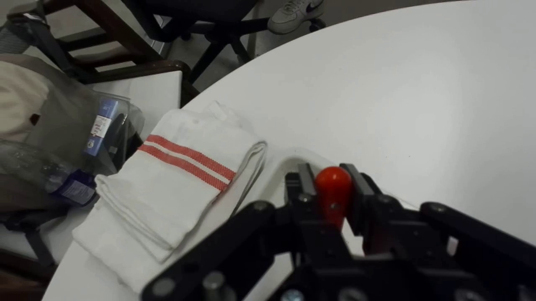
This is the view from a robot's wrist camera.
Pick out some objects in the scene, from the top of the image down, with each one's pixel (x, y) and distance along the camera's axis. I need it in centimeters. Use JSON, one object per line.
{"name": "wooden chair", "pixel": [134, 48], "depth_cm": 67.6}
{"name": "blue box", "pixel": [108, 110], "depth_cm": 59.2}
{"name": "plastic bottle", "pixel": [44, 169], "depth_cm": 51.5}
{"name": "white tray", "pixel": [269, 186], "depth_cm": 32.3}
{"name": "white towel", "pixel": [144, 211], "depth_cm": 31.2}

